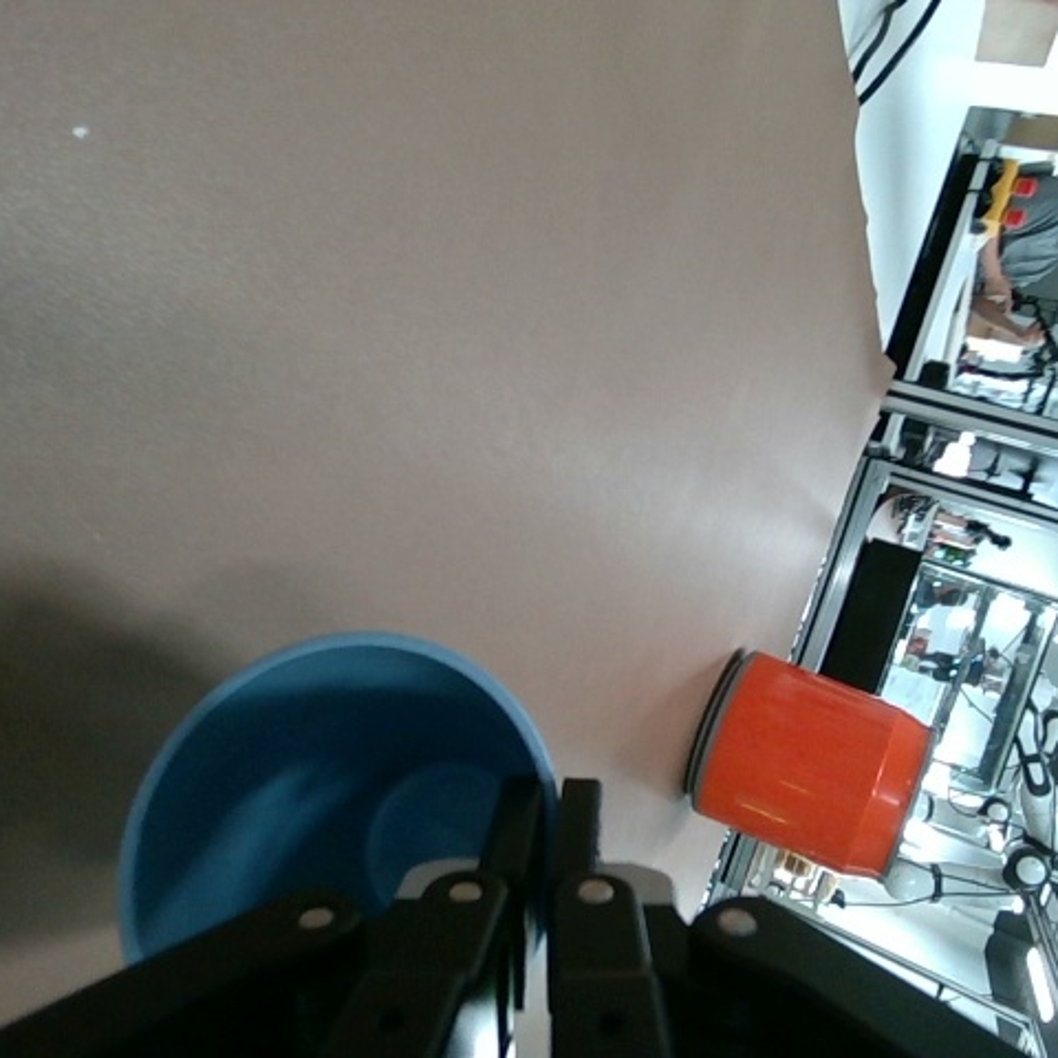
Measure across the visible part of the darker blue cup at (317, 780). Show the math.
Real span ≈ 7.1 cm
Edges: (126, 821), (536, 735)
Span in the image = √((536 - 126)² + (821 - 735)²) = 419 px
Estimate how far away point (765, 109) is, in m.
0.460
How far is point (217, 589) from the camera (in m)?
0.211
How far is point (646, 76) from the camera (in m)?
0.327
